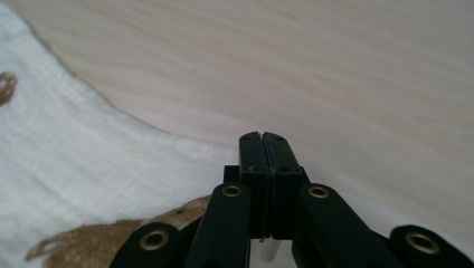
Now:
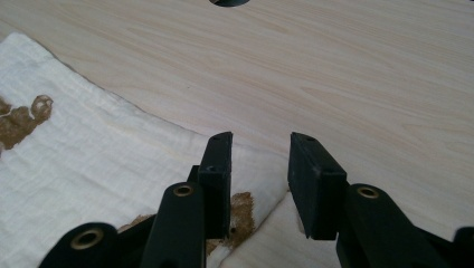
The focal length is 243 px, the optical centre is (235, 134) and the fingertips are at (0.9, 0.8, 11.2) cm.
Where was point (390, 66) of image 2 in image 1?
[403, 58]
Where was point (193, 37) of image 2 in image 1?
[200, 19]
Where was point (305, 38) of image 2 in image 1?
[317, 26]
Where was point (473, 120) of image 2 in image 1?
out of view
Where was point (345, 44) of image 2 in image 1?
[358, 34]
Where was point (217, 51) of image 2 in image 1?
[225, 35]
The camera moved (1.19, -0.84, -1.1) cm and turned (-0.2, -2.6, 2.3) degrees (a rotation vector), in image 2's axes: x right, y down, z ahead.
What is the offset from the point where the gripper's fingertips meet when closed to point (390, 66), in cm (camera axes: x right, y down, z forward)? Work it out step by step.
In image 1: (403, 58)
Lens distortion: small
Corrected for the turn = (403, 58) rotated by (0.2, 2.6, -2.3) degrees = (417, 47)
Disparity in x = 417 - 390 = 27 px
Pixels from centre = 417 - 235 = 182 px
Depth = (focal length * move right - pixels from centre * move ahead) / disparity = (243 * 1.19 - 182 * (-1.1)) / 27 = (289.17 - (-200.2)) / 27 = 489.37 / 27 = 18.1 cm
Right of the camera = (x - centre x) * depth / focal length = (390 - 235) * 18.1 / 243 = 11.5 cm
Down from the camera = (y - centre y) * depth / focal length = (66 - 134) * 18.1 / 243 = -5.1 cm
From the fingertips = (right, down, depth) - fingertips = (11.5, -5.1, 18.1) - (0.9, 0.8, 11.2) = (10.6, -5.9, 6.9) cm
Between the fingers? no
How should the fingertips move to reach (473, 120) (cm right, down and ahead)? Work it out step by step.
In image 1: out of view, so can't triangulate
Depth by eye: about 16.2 cm
Right of the camera = (x - centre x) * depth / focal length = (473 - 235) * 16.2 / 243 = 15.9 cm
Down from the camera = (y - centre y) * depth / focal length = (120 - 134) * 16.2 / 243 = -0.9 cm
From the fingertips = (right, down, depth) - fingertips = (15.9, -0.9, 16.2) - (0.9, 0.8, 11.2) = (15.0, -1.7, 5.0) cm
Between the fingers? no
